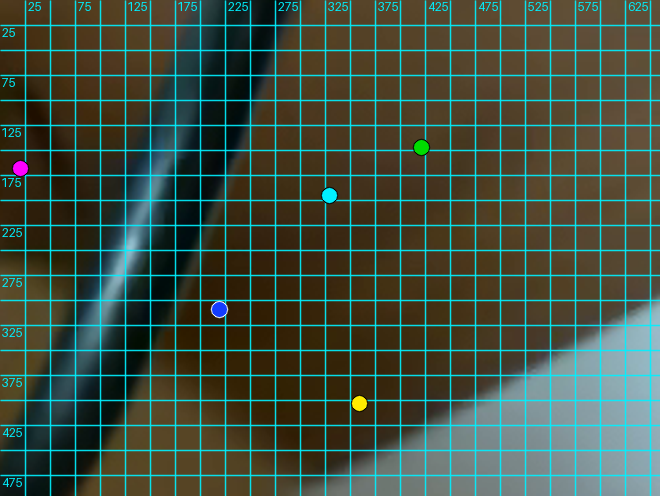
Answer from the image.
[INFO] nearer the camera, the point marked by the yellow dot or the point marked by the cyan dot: the point marked by the cyan dot
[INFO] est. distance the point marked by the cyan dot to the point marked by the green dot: 6.6cm
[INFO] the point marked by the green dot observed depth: 53.8cm
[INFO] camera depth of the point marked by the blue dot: 61.0cm
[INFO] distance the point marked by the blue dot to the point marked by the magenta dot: 16.3cm
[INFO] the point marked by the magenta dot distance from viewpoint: 53.6cm
